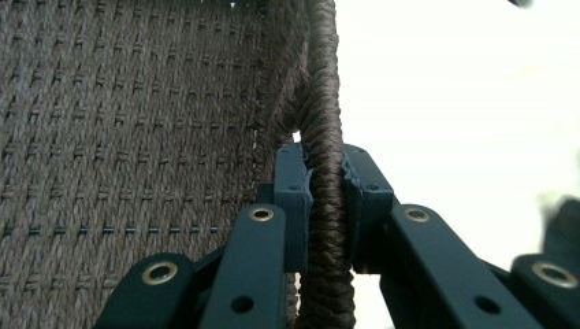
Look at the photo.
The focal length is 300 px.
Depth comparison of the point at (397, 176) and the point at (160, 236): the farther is the point at (397, 176).
